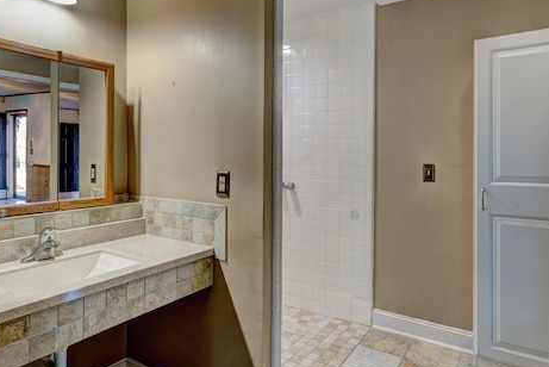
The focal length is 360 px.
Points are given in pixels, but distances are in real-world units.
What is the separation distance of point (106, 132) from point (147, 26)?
2.03 ft

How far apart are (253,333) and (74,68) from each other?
1.53 metres

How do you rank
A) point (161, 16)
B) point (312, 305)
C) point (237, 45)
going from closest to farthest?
1. point (237, 45)
2. point (161, 16)
3. point (312, 305)

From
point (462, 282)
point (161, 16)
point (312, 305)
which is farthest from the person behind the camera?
point (312, 305)

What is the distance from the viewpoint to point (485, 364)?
80.9 inches

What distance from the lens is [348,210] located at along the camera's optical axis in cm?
273

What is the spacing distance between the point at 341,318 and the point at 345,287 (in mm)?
241

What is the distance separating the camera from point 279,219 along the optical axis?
1.67 meters

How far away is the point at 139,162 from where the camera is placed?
6.77 feet

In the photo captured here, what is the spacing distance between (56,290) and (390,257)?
2030 millimetres

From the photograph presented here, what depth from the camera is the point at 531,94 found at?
1831 millimetres

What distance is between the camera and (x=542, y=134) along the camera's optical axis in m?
1.82

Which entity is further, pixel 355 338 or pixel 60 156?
pixel 355 338

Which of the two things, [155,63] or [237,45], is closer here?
[237,45]

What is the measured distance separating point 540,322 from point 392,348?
2.87 feet

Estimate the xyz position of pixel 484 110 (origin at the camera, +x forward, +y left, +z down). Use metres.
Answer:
(1.96, -1.17, -0.41)

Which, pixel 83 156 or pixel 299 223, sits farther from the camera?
pixel 299 223

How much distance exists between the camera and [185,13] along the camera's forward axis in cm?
181

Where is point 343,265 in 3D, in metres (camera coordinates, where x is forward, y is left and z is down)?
(2.78, -0.53, 0.61)

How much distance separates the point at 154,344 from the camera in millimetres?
2004

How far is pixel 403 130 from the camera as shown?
8.08ft

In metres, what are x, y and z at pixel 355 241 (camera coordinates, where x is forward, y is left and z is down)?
(2.71, -0.61, 0.42)

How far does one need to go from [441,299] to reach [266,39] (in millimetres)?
1978
